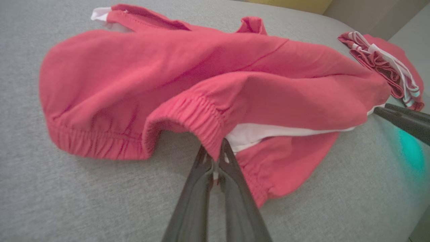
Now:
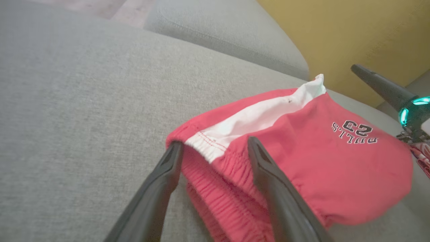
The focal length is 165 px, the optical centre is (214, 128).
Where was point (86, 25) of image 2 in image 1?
out of view
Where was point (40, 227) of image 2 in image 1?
out of view
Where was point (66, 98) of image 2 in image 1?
out of view
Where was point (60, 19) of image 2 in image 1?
out of view
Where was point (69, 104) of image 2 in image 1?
out of view
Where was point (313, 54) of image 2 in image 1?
out of view
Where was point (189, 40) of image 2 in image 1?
out of view
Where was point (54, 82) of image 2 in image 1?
out of view
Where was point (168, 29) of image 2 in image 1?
out of view
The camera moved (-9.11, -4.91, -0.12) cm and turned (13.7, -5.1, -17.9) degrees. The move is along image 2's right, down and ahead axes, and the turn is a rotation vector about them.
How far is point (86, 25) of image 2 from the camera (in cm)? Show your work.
In image 1: out of view, so can't triangulate
Estimated depth: about 20.7 cm
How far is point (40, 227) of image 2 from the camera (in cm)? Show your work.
In image 1: out of view, so can't triangulate
Estimated depth: about 8.0 cm
